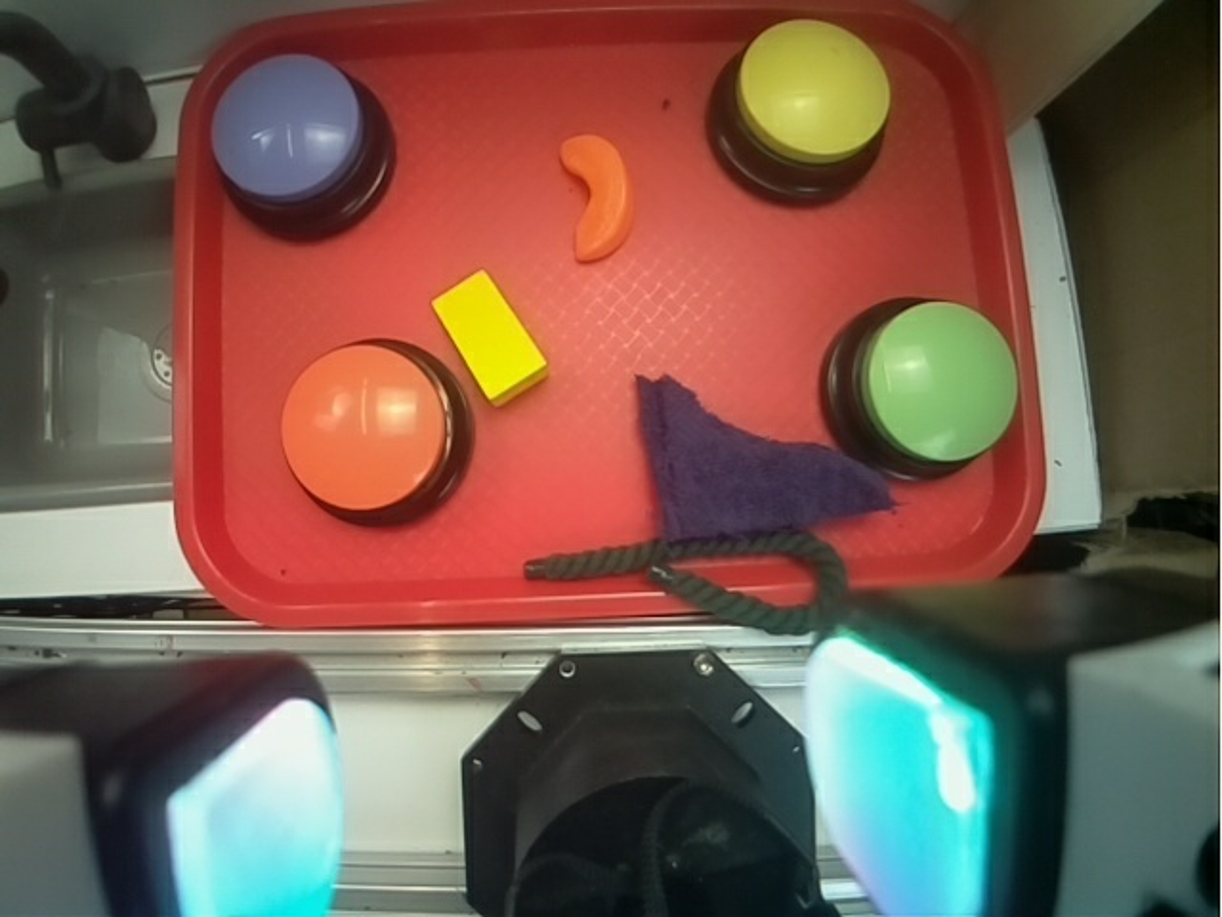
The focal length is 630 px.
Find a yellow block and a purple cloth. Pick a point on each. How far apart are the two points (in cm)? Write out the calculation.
Yellow block: at (489, 339), depth ≈ 29.7 cm
Purple cloth: at (743, 474), depth ≈ 29.1 cm
Difference in the image plane ≈ 13.4 cm
Depth difference = 29.7 - 29.1 = 0.6 cm
Total distance = √(difference in the image plane² + depth difference²) = √(13.4² + 0.6²) = 13.4 cm
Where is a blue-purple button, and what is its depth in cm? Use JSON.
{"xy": [291, 132], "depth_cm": 28.4}
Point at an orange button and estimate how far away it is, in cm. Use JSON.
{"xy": [373, 430], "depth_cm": 28.2}
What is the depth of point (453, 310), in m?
0.299
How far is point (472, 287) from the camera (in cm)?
30.0
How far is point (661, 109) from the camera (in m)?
0.313
